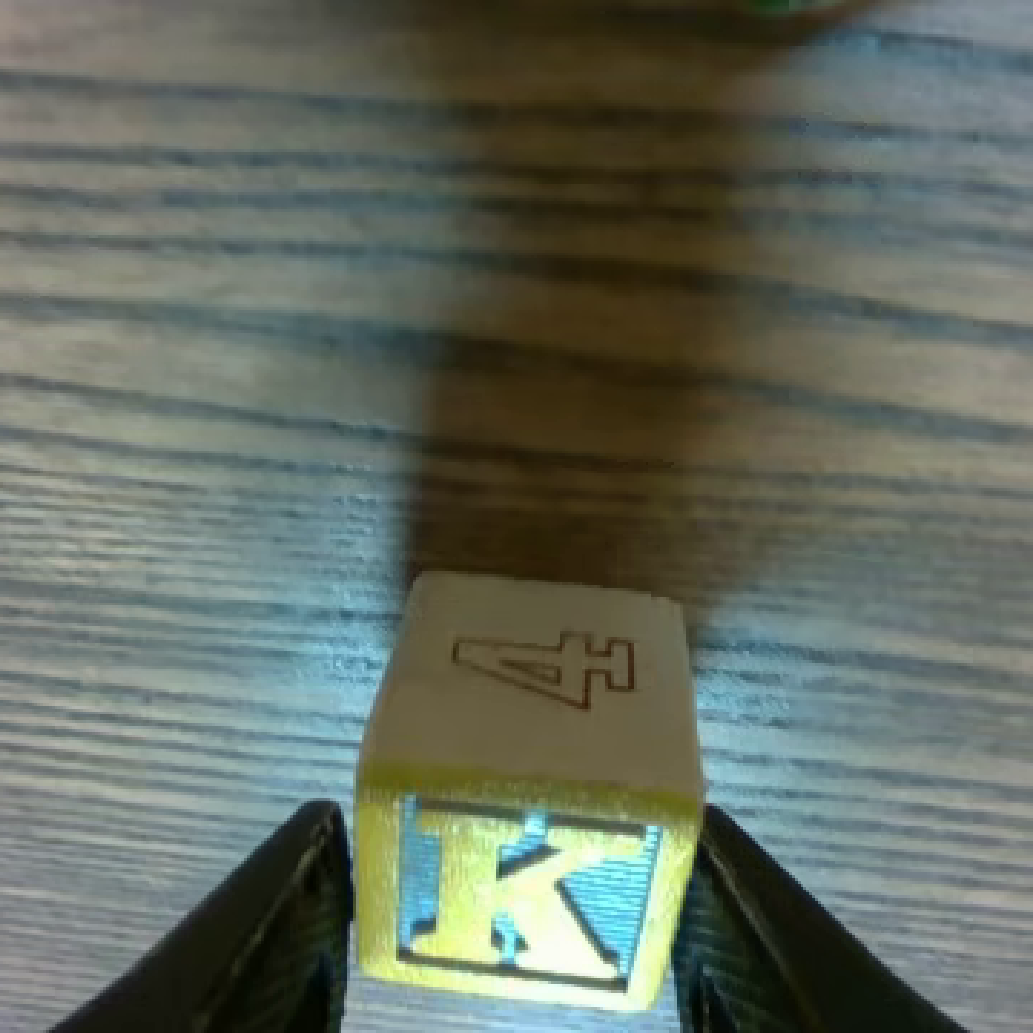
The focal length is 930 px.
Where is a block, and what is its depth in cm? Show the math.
Location: (529, 779)
Edge pixels: (360, 771), (702, 809)
Size in pixels = sqrt((702 - 360)**2 + (809 - 771)**2) = 344 px
Real size ~ 2.9 cm
Distance from the camera = focal length * real size / size in pixels = 930 * 2.9 / 344 = 7.8 cm
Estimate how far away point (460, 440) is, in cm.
9.7
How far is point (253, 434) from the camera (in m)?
0.099
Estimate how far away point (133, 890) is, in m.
0.135
